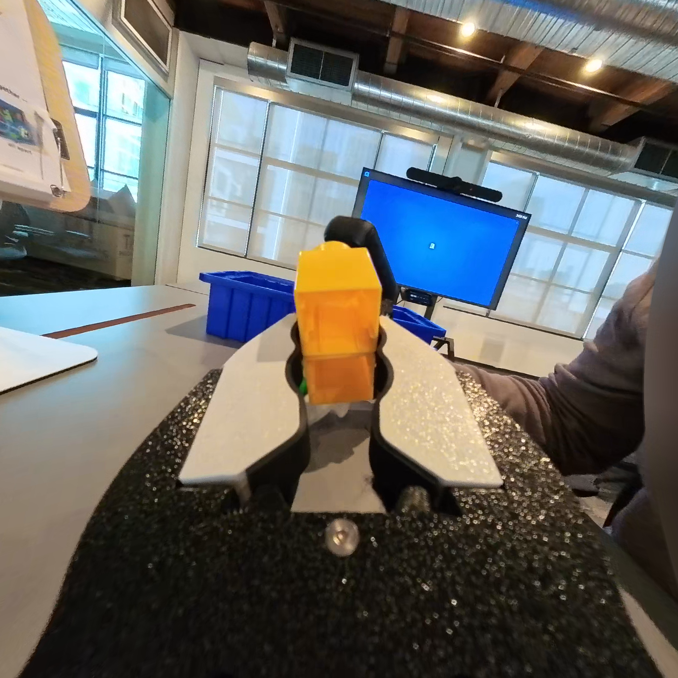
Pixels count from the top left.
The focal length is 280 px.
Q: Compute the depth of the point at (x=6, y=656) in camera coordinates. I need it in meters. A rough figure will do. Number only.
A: 0.10
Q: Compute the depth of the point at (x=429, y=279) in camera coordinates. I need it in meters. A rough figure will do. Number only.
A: 2.90
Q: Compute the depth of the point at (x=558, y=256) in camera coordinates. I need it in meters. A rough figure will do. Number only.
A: 4.17
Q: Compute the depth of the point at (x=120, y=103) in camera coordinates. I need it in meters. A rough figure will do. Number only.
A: 3.58
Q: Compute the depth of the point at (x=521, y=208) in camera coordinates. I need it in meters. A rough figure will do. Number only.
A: 4.02
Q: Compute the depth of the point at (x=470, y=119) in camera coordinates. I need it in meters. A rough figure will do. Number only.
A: 3.08
